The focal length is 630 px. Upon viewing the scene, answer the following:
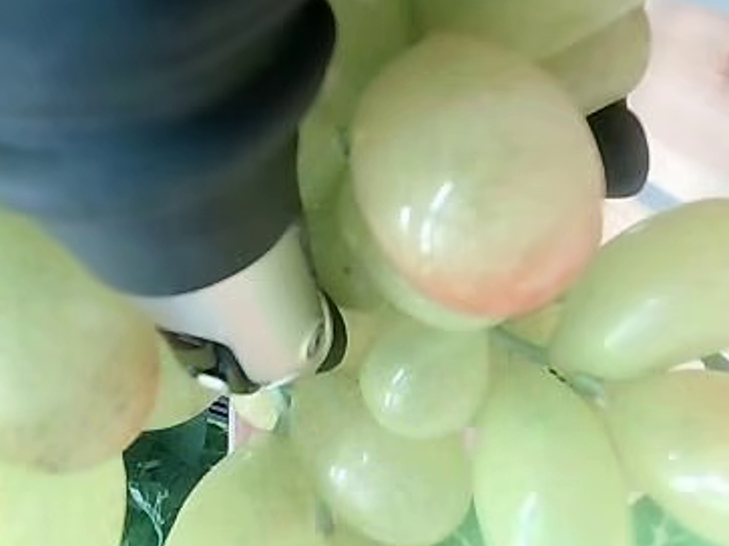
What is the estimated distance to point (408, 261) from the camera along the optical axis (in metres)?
0.075

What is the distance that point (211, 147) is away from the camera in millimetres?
56

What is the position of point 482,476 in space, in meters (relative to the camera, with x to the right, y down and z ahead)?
(0.019, 0.033, 0.104)

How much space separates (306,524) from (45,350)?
0.056 meters

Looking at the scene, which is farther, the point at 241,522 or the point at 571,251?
the point at 241,522

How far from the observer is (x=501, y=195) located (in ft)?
0.229

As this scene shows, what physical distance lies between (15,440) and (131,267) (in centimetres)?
2.8

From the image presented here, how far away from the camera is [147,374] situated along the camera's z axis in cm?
8.2

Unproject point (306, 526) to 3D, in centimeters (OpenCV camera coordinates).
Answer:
(-1.0, 4.3, 11.0)

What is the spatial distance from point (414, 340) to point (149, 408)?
0.038 meters

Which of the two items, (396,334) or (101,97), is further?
(396,334)

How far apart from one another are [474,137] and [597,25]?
25 millimetres

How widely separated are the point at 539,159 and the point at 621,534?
63mm

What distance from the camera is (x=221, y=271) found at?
0.230 ft

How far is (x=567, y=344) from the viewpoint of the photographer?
0.100 meters

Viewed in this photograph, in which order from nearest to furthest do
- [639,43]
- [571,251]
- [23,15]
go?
[23,15]
[571,251]
[639,43]

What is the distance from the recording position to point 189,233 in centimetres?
6.4

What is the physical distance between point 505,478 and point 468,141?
0.057 meters

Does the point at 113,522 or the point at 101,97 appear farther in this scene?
the point at 113,522

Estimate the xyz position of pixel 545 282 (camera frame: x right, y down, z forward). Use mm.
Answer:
(22, 1, 75)

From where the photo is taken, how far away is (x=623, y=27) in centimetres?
9.4

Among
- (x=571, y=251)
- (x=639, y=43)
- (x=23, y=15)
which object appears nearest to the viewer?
(x=23, y=15)

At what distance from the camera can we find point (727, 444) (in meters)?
0.088
